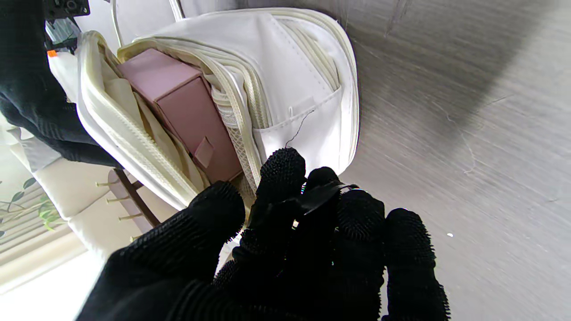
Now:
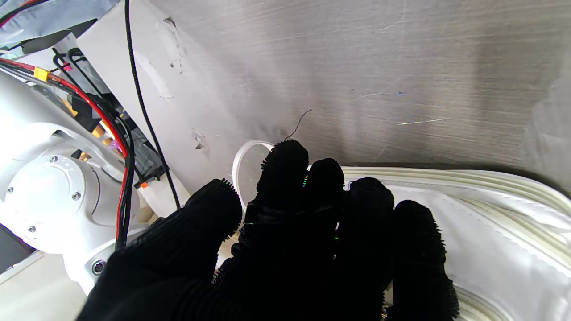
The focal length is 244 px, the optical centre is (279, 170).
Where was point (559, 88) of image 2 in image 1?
out of view
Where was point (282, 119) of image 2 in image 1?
out of view
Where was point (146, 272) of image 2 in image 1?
on the gripper
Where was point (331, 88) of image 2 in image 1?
out of view
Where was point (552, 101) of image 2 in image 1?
out of view
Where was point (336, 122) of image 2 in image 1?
out of view
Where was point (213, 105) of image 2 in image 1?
out of view
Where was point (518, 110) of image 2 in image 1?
out of view
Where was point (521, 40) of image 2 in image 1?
out of view
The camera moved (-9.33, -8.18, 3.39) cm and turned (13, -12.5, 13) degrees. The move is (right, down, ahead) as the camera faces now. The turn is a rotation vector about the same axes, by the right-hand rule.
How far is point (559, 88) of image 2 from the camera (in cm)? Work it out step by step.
Same point in image 1: out of view, so can't triangulate
Estimated depth ~ 10.7 cm
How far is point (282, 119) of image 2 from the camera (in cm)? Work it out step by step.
Same point in image 1: out of view, so can't triangulate
Estimated depth ~ 27.1 cm
